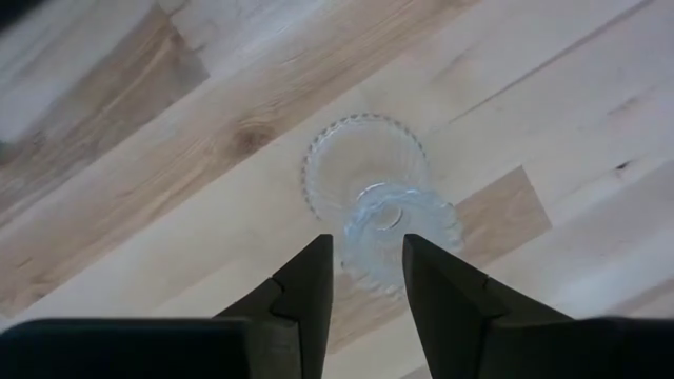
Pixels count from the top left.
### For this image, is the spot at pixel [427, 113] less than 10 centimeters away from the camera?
No.

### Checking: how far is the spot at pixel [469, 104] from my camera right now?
20.5 centimeters.

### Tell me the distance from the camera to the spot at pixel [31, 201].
18.7 centimeters.

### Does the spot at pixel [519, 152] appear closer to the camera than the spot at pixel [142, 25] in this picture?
No.

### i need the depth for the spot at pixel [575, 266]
23.8 centimeters.

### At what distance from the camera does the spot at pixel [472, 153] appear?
21.1 centimeters.

